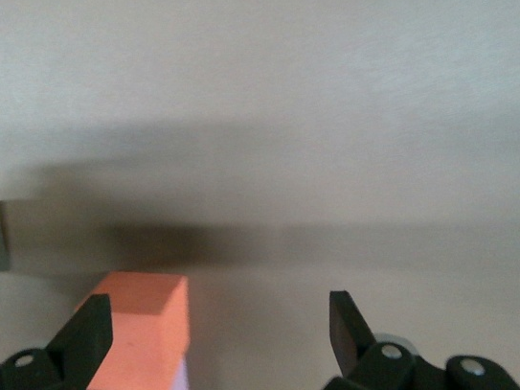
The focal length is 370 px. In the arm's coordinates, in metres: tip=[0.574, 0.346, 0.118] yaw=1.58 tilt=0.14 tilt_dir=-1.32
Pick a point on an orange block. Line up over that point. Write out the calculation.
Orange block: pixel (149, 304)
Spot straight below the gripper: (250, 218)
Gap right in the picture ≈ -0.064 m
Gap up in the picture ≈ -0.049 m
Picture right, in the arm's axes = (cos(yaw), sin(yaw)) = (cos(1.58), sin(1.58)) = (-0.009, 1.000)
Picture up, in the arm's axes = (-sin(yaw), cos(yaw)) = (-1.000, -0.009)
Move = gap right × picture right + gap up × picture up = -0.064 × (-0.009, 1.000) + (-0.049) × (-1.000, -0.009) = (0.050, -0.064) m
Target = tip + move = (0.574, 0.346) + (0.050, -0.064) = (0.624, 0.282) m
Length of the move = √(0.050² + (-0.064)²) = 0.081 m
Lined up already (within 0.02 m)? 0.081 ≥ 0.02, so no
